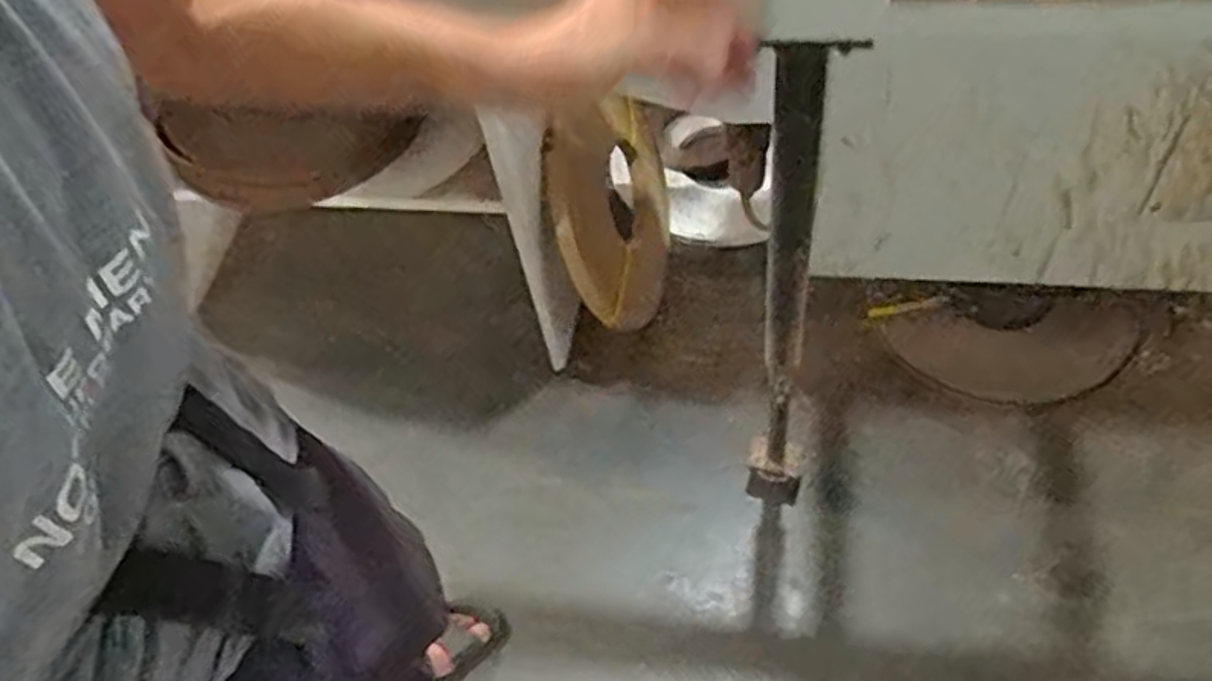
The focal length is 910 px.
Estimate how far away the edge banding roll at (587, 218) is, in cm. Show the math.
Opposite edges: (589, 102), (638, 328)
Real size ≈ 36.2 cm
Size in pixels = √((638 - 589)² + (328 - 102)²) = 231 px
Depth = focal length × real size / size in pixels = 910 × 36.2 / 231 = 142.6 cm
